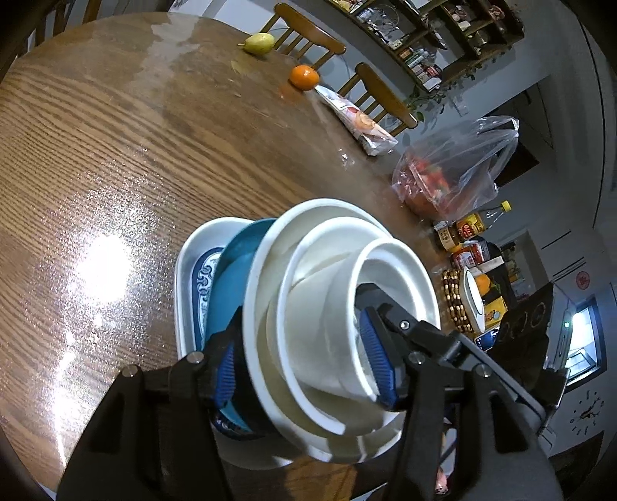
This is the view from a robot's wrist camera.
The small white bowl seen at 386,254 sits 0.120 m from the camera.
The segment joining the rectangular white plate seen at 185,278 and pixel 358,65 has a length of 1.175 m.
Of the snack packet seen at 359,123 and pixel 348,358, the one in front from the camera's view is pixel 348,358.
